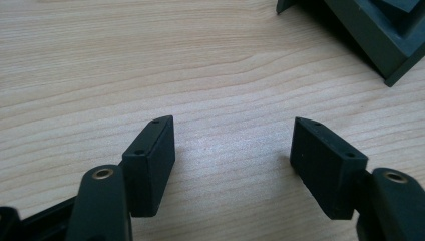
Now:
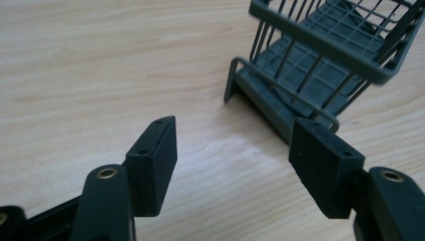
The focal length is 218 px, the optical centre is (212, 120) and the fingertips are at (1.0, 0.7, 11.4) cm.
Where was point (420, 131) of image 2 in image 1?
out of view
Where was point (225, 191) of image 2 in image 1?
[271, 109]
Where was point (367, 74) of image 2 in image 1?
out of view
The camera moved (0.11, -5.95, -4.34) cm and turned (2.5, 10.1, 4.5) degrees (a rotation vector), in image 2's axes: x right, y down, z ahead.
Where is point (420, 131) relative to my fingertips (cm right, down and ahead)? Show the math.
Same point in image 1: out of view, so can't triangulate
Estimated depth ~ 22.9 cm
Right of the camera ~ 22.0 cm
Down from the camera ~ 1.1 cm
From the fingertips = (right, down, depth) - fingertips = (22.0, 1.1, 22.9) - (1.0, 0.7, 11.4) = (21.0, 0.4, 11.5) cm
Is that point where the fingertips would close? no
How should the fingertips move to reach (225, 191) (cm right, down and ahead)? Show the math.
Same point in image 1: (271, 109)
Lens distortion: small
Corrected for the turn = (271, 109) rotated by (-2.5, -10.1, -4.5) degrees = (231, 116)
Disparity in y = 116 - 191 = -75 px
Pixels from centre = 116 - 120 = -4 px
Depth = (focal length * move down - pixels from centre * move ahead) / disparity = (218 * (-5.95) - (-4) * (-4.34)) / (-75) = (-1297.1 - 17.36) / (-75) = -1314.46 / (-75) = 17.5 cm
Right of the camera = (x - centre x) * depth / focal length = (225 - 212) * 17.5 / 218 = 1.0 cm
Down from the camera = (y - centre y) * depth / focal length = (191 - 120) * 17.5 / 218 = 5.7 cm
From the fingertips = (right, down, depth) - fingertips = (1.0, 5.7, 17.5) - (1.0, 0.7, 11.4) = (0.0, 5.0, 6.1) cm
Is that point where the fingertips would close? no
